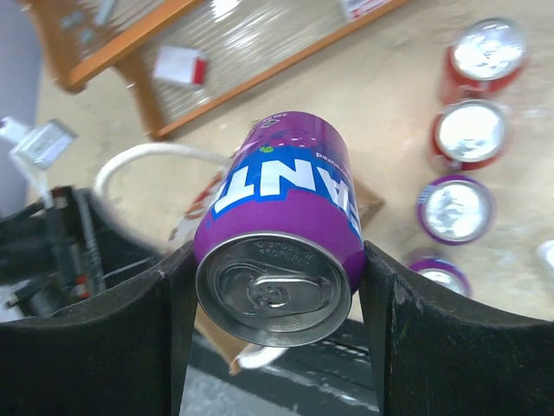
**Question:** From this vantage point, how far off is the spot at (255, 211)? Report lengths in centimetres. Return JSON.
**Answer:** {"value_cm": 11.0}

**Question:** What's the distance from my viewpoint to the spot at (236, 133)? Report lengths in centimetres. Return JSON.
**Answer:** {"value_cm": 49.6}

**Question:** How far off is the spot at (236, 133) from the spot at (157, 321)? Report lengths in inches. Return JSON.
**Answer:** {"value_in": 16.8}

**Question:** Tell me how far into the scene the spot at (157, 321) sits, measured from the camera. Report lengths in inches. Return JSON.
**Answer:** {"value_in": 3.8}

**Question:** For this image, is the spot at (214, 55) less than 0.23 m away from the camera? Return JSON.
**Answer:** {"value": false}

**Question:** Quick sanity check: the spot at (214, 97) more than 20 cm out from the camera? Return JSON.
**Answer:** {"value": true}

